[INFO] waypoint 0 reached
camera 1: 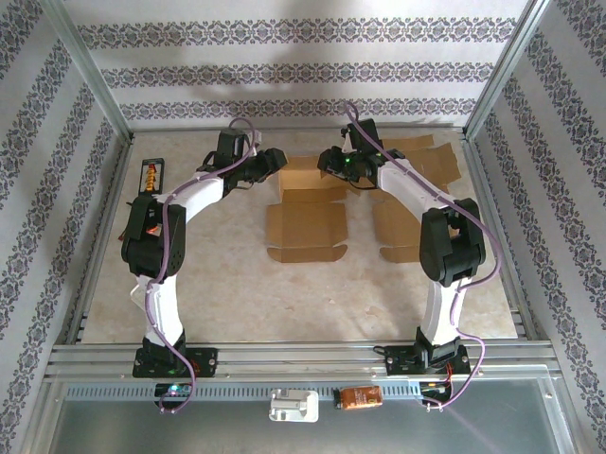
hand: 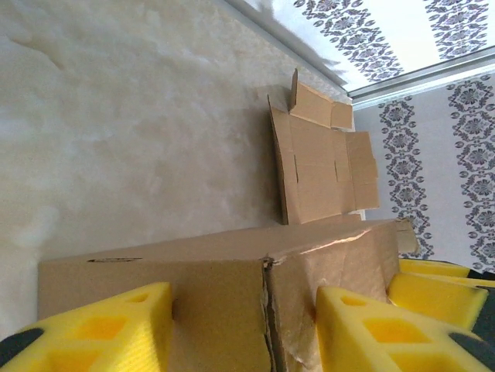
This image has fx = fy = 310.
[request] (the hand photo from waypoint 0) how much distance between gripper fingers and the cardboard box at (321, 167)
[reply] 40.3 centimeters away.
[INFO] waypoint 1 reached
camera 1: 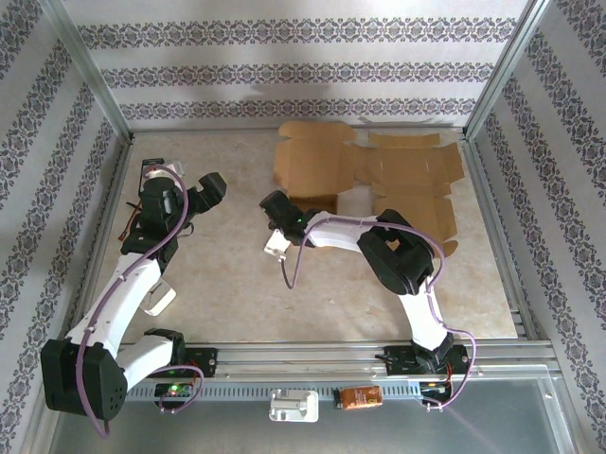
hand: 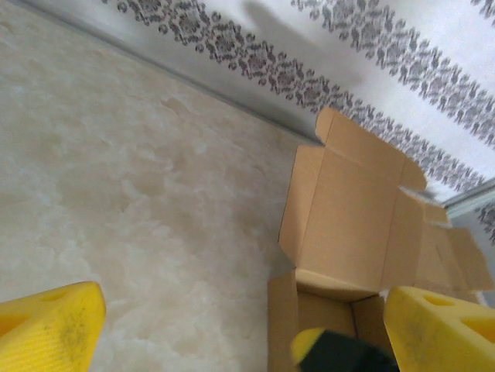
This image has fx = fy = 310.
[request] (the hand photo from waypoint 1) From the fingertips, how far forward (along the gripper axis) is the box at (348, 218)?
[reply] Roughly 25.1 centimeters.
